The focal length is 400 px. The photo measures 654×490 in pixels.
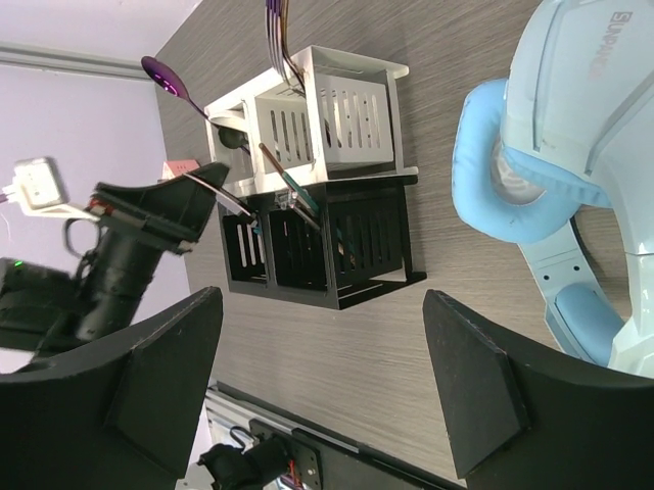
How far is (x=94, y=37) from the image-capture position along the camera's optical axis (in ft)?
2.38

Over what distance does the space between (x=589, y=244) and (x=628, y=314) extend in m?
0.06

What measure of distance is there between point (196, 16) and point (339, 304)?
60.9cm

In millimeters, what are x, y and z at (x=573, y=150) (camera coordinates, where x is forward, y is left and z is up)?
(168, -104, 40)

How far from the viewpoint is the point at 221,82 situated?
0.66 meters

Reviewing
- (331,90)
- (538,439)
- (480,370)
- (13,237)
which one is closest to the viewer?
(538,439)

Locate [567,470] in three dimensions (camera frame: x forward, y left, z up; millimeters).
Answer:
(64, -39, -37)

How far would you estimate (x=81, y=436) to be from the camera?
6.5cm

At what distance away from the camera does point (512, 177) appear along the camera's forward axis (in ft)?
0.96

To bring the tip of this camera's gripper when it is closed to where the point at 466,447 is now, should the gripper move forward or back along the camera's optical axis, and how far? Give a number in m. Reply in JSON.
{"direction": "back", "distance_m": 0.047}

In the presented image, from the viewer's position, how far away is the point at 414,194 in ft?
1.37

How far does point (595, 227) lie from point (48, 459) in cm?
34.8

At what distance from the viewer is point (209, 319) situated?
5.20 inches

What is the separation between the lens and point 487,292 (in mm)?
376

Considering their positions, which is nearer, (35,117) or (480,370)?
(480,370)

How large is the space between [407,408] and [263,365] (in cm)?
31.2

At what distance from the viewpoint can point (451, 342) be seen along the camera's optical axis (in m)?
0.12

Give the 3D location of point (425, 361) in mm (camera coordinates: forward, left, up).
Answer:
(441, -107, -130)

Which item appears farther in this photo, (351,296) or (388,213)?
(388,213)

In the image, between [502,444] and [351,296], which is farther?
[351,296]

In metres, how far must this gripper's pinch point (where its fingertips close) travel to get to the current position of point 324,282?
0.23

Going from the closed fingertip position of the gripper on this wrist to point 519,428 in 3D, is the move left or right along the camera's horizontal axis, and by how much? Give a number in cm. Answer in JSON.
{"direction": "right", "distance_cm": 3.9}

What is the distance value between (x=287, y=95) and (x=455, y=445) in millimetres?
345

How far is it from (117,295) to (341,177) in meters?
0.23

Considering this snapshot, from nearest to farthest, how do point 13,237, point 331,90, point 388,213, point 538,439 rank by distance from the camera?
point 538,439 → point 331,90 → point 388,213 → point 13,237

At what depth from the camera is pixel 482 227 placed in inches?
11.72

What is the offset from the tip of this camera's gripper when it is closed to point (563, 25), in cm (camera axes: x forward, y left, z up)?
(3.4, -11.2, 12.0)
